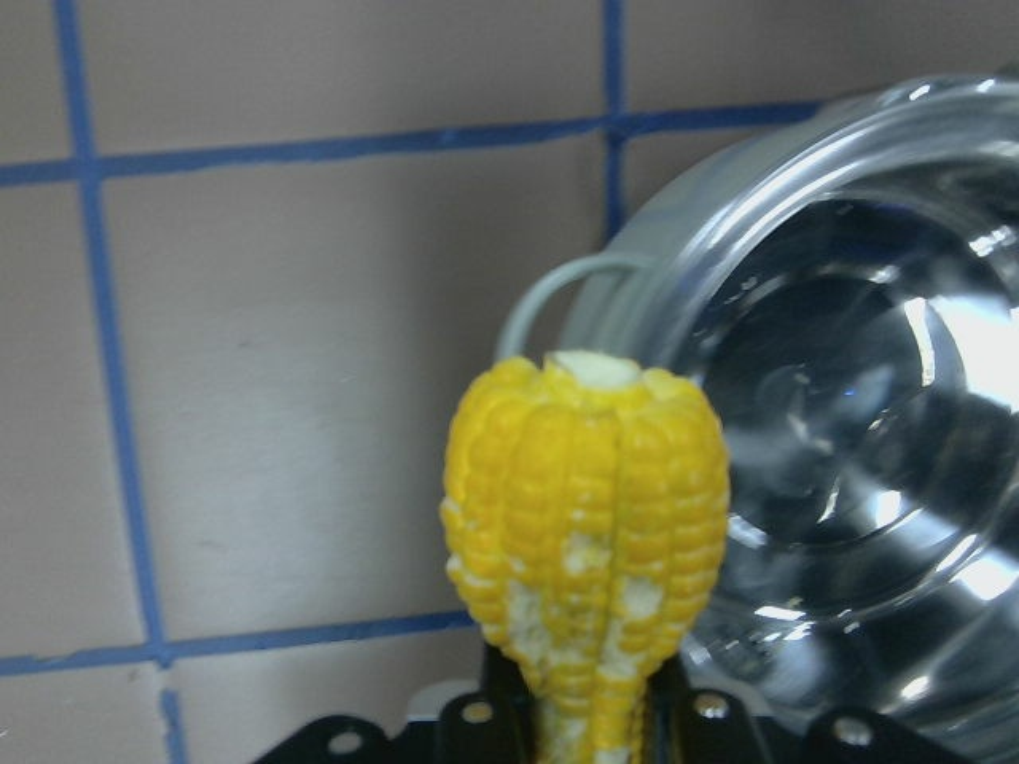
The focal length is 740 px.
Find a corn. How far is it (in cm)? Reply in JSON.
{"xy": [585, 505], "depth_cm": 11.4}
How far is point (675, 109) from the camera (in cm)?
34.6
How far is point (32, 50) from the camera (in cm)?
32.6
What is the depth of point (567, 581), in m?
0.117
